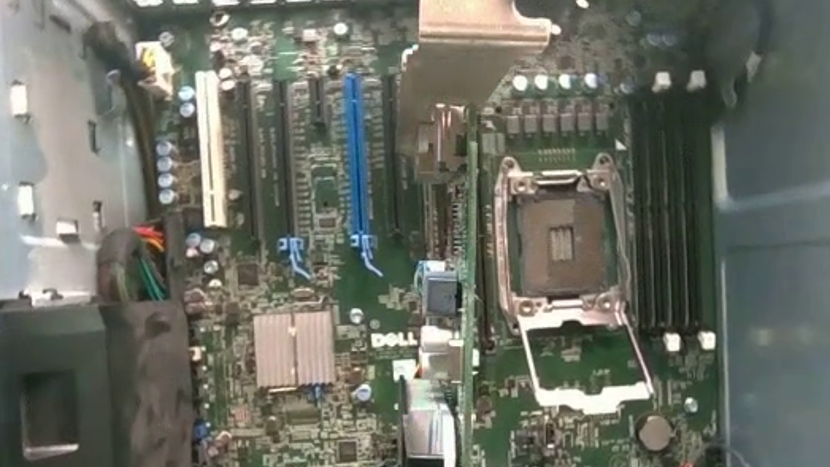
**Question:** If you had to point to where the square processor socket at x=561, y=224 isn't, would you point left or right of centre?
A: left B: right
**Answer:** A

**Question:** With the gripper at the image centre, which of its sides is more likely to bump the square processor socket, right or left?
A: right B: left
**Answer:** A

